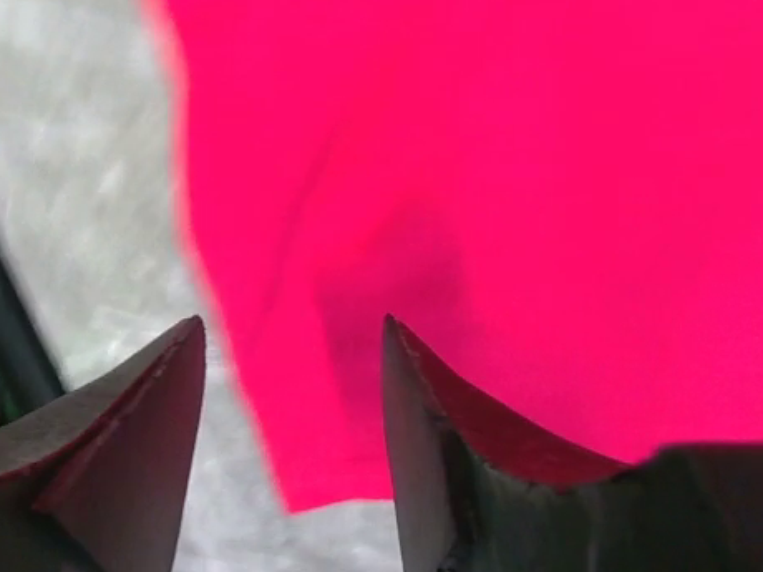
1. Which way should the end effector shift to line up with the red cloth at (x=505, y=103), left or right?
right
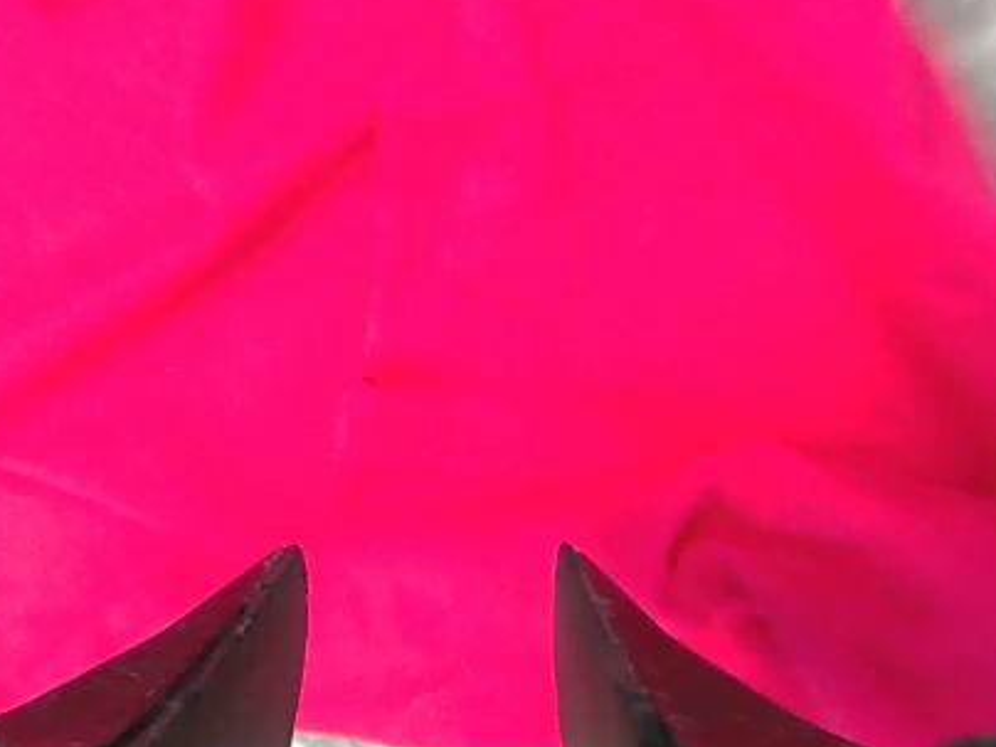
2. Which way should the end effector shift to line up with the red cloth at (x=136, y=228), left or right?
left
